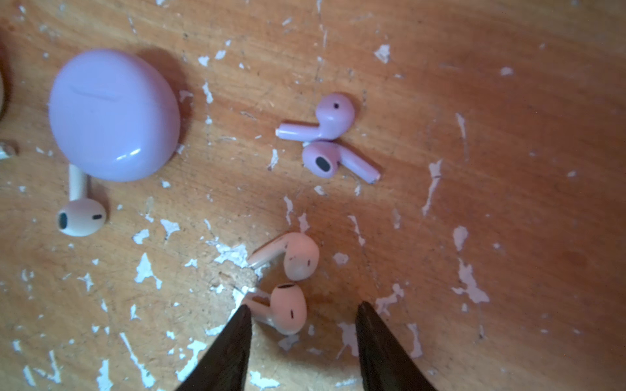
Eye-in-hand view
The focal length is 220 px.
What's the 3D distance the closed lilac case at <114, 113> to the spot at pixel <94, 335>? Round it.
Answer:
10 cm.
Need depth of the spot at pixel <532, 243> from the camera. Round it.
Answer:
9 cm.
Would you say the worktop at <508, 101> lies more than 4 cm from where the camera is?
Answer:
Yep.
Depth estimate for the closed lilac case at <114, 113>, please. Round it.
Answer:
8 cm.
